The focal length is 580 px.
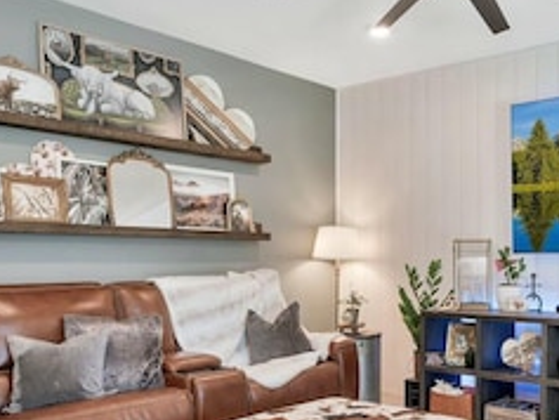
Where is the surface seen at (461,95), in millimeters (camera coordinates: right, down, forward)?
(1380, -864, 4268)

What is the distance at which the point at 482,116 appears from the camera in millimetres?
4111

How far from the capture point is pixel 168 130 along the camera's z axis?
4.25 m

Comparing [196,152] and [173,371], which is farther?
[196,152]

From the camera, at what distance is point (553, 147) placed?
3632 millimetres

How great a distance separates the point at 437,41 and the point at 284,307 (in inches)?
84.1

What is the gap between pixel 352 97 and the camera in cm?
513

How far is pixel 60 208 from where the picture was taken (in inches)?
151

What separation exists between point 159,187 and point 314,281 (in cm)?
151

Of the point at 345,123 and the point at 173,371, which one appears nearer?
the point at 173,371

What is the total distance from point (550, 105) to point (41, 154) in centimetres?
311

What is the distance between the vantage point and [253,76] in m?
4.72

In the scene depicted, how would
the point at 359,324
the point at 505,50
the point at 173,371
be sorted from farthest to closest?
the point at 359,324 → the point at 505,50 → the point at 173,371

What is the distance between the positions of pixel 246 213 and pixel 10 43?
5.40 ft

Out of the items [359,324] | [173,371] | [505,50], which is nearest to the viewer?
[173,371]

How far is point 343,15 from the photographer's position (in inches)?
145

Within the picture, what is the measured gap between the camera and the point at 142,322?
3.48 meters

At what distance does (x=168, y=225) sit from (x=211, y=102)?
3.08 ft

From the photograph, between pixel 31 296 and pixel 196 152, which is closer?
pixel 31 296

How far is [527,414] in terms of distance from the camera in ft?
10.5

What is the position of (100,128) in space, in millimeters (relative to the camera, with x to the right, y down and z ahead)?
(-977, -459, 3960)

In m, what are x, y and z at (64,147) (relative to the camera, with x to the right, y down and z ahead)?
(-1.15, -0.33, 3.90)

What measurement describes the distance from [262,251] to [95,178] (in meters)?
1.30
